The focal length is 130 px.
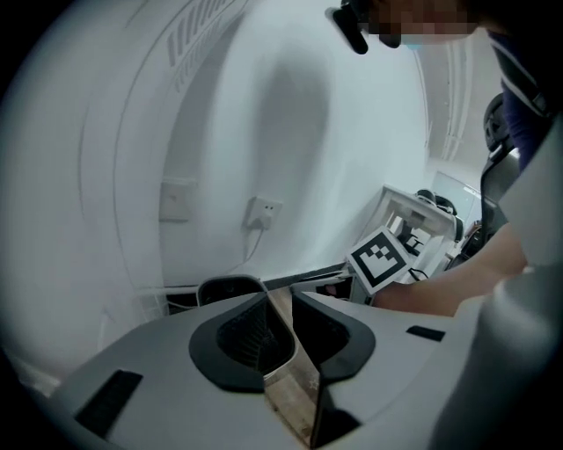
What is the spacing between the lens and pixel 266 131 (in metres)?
0.258

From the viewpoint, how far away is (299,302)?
0.087 metres

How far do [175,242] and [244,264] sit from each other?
0.211m

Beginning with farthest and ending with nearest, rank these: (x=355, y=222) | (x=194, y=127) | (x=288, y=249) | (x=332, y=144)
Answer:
(x=355, y=222), (x=288, y=249), (x=332, y=144), (x=194, y=127)

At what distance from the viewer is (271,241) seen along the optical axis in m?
0.420

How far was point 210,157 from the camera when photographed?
0.749 feet

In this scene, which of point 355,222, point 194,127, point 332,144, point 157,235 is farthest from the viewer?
point 355,222

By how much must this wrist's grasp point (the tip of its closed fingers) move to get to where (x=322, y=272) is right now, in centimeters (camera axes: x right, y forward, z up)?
(22.9, 61.4, -21.5)

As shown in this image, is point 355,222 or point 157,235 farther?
point 355,222

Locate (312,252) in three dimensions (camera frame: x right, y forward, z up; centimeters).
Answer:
(14.2, 58.4, -12.3)

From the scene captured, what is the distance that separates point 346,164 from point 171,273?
2.157ft

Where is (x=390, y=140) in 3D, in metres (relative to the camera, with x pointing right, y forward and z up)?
(0.603, 0.537, 0.475)

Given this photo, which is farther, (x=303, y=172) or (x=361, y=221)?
(x=361, y=221)

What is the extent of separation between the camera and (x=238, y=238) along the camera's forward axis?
0.353 metres

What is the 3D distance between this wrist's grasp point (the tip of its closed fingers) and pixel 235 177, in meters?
0.255

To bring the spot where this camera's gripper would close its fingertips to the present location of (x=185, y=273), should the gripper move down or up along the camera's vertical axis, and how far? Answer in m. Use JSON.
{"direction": "down", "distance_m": 0.079}

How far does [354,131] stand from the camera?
0.385 metres

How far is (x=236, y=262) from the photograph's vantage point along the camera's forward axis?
15.18 inches

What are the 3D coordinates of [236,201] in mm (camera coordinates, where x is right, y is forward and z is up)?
(-107, 303, 57)

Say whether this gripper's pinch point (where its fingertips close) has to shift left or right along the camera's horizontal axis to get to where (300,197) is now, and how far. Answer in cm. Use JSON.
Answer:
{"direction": "right", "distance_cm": 5.0}

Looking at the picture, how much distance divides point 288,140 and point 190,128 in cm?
21.7

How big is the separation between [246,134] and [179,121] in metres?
0.133

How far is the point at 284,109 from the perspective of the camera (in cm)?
24.8

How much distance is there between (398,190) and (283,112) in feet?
2.804

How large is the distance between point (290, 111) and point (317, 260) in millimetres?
611

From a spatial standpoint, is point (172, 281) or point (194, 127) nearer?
point (194, 127)

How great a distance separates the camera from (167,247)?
0.253 meters
